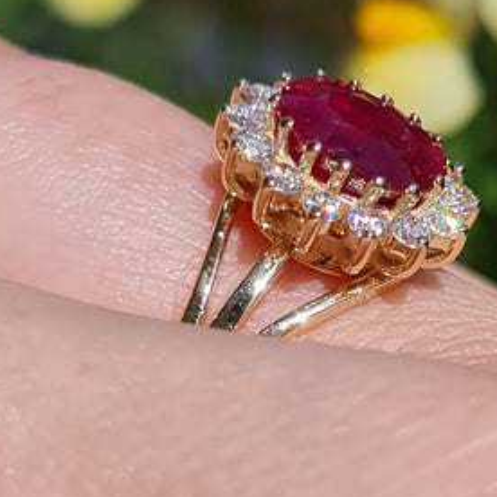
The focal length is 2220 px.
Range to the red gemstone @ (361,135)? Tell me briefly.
It's roughly 10.1 cm from the lens.
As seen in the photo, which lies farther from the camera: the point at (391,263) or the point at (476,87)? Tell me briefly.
My answer is the point at (476,87).
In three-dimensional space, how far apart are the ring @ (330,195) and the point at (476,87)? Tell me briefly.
roughly 3.4 cm
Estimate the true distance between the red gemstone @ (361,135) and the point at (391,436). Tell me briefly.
Somewhere around 2.1 cm.
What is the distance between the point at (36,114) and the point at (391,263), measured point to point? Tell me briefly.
About 1.8 cm, straight-line.
